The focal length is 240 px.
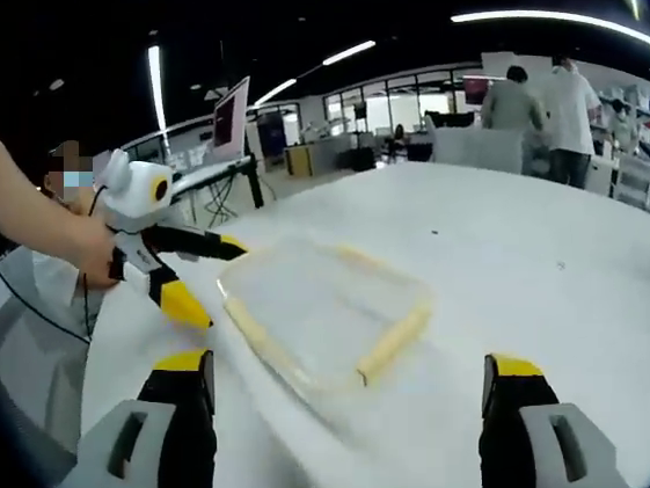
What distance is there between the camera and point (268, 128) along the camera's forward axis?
5081 millimetres

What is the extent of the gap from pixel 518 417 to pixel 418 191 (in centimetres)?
62.1

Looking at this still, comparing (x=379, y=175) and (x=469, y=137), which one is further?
(x=469, y=137)

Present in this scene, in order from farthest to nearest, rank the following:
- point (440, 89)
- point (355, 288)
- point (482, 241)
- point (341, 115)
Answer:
point (341, 115), point (440, 89), point (482, 241), point (355, 288)

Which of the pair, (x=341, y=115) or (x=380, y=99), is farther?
(x=341, y=115)

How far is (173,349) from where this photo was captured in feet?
0.767

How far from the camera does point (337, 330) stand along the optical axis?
23.3 centimetres

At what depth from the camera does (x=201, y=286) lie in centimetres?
35.9

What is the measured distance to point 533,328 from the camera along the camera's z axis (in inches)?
6.40

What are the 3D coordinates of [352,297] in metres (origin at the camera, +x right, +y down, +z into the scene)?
(0.031, 0.061, 0.275)

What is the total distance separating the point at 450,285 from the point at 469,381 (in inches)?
5.09

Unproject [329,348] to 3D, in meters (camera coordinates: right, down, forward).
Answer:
(0.003, 0.097, 0.214)

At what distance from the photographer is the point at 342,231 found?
44.8cm

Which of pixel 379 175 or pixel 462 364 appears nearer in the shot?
pixel 462 364

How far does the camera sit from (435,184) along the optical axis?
640mm

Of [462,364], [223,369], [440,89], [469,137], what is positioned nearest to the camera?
[462,364]

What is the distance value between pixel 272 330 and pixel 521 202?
580 millimetres

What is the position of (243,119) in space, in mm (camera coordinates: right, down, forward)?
(-237, -354, 613)

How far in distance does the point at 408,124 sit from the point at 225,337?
5.844m

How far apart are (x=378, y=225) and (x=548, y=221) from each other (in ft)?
1.163

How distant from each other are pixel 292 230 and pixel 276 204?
25.8cm

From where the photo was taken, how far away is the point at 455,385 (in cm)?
14.7

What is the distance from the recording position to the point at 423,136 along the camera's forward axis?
13.363 ft
